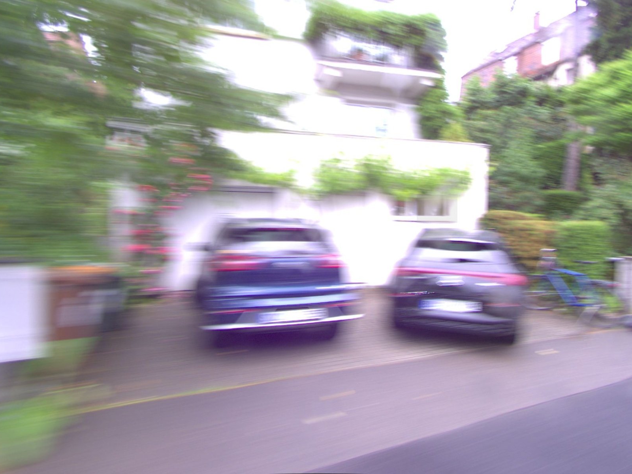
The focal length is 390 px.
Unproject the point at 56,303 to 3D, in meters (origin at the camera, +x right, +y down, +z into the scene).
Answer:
(-2.37, 0.59, 3.58)

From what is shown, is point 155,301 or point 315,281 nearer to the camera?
point 315,281

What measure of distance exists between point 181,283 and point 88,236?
224 cm

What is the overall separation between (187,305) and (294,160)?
371cm

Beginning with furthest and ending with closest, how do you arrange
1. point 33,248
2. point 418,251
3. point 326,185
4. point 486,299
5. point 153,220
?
point 326,185, point 153,220, point 33,248, point 418,251, point 486,299

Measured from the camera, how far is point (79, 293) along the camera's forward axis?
3866 mm

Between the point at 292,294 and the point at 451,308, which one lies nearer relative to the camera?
the point at 292,294

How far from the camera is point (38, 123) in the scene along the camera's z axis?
308 cm

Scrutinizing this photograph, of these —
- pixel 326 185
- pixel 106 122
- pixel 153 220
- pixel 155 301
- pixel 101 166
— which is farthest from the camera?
pixel 326 185

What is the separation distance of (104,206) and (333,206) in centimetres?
489

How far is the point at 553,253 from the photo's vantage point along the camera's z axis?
7315mm

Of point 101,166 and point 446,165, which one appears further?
point 446,165

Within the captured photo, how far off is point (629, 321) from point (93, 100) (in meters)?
7.60

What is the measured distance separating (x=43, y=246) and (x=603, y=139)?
11795 mm

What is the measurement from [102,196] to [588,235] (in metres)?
9.49

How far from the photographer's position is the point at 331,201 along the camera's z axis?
9208mm

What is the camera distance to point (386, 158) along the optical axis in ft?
29.1

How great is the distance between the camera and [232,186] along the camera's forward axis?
8705mm

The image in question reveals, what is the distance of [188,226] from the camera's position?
8.58 meters

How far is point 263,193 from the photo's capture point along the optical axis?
8.91 meters

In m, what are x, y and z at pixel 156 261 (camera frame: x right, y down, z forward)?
(-3.35, 0.49, 8.20)

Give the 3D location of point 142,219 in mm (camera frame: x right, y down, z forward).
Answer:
(-3607, -344, 8116)

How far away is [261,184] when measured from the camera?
27.4 feet
